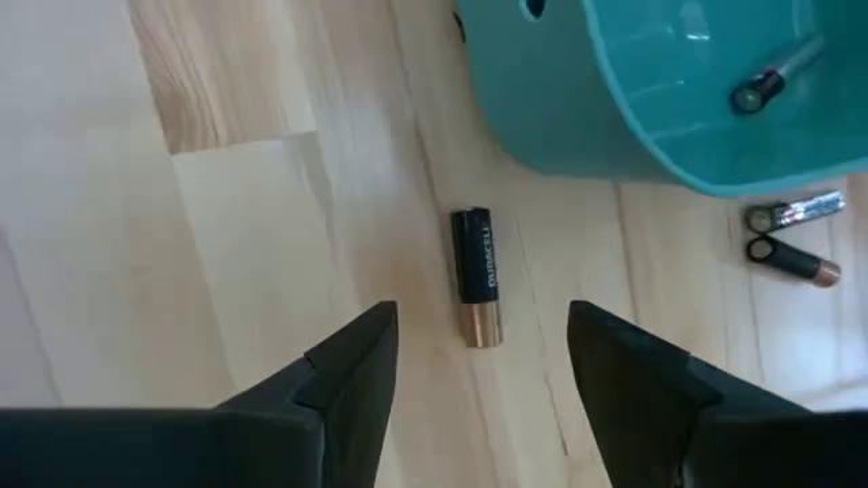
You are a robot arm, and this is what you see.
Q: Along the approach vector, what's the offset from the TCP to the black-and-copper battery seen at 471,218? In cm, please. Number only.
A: 4.8
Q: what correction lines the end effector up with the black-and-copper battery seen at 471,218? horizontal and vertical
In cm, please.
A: 0.0 left and 1.2 up
